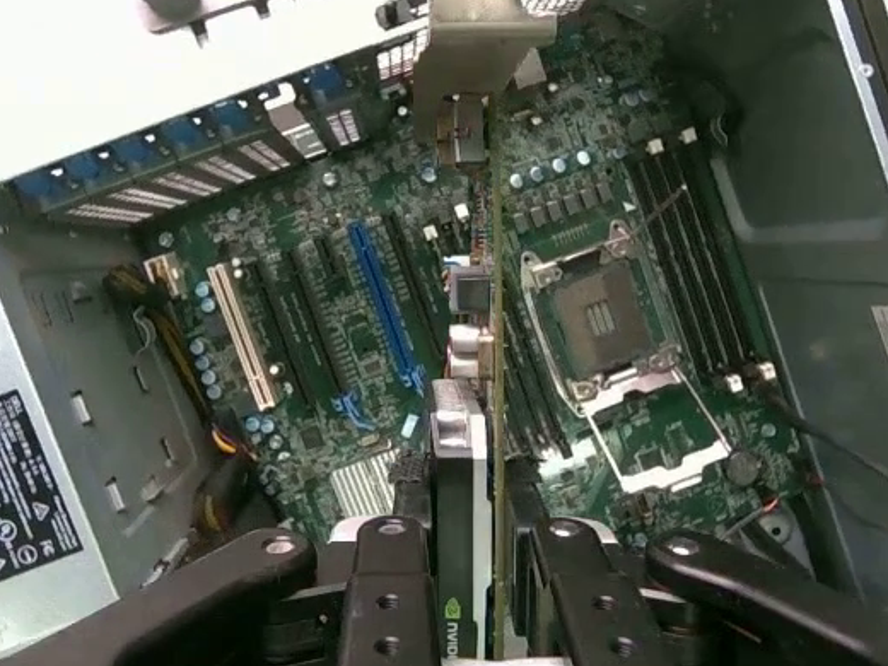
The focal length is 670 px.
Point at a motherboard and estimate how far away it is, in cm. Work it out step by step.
Position in the image: (318, 275)
Edges: (240, 423), (733, 240)
Apparent span = sqrt((733 - 240)^2 + (423 - 240)^2) = 526 px
Real span ≈ 30.7 cm
Distance from the camera = focal length * real span / apparent span = 670 * 30.7 / 526 = 39.1 cm
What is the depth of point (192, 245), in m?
0.39
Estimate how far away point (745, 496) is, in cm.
40.2
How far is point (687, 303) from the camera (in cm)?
39.4
